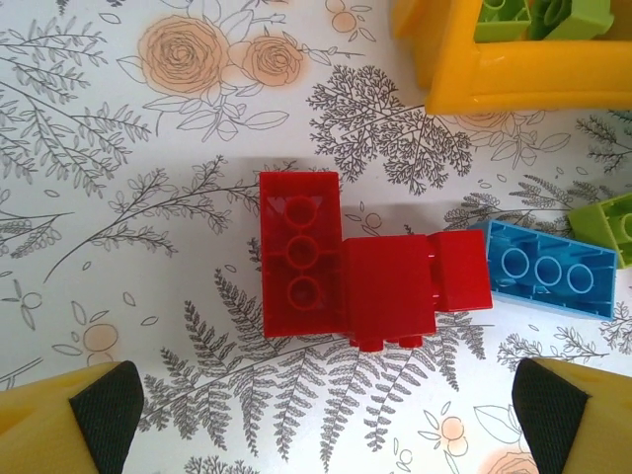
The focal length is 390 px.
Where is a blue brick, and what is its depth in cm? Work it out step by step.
Position in the image: (552, 270)
Edges: (539, 301), (555, 236)
Size in the image = √((555 − 539)² + (301 − 236)²) = 67 px
Physical size ≈ 3.0 cm
Distance = focal length × physical size ÷ size in the image = 390 × 3.0 ÷ 67 = 17.5 cm
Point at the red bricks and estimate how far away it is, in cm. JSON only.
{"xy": [346, 268], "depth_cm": 14.5}
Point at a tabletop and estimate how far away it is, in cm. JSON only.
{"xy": [149, 148], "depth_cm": 16.8}
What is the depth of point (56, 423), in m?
0.067
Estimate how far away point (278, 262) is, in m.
0.150
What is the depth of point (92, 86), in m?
0.168
